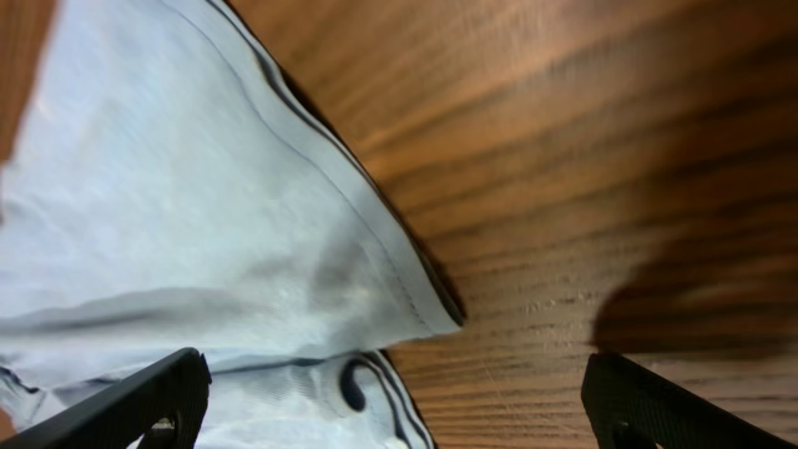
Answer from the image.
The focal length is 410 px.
Q: Estimate the distance from the camera to the fabric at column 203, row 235.
A: 6.2 inches.
Q: How far apart sideways are the gripper tips and the fabric, and in what direction?
A: 3.0 inches to the left.
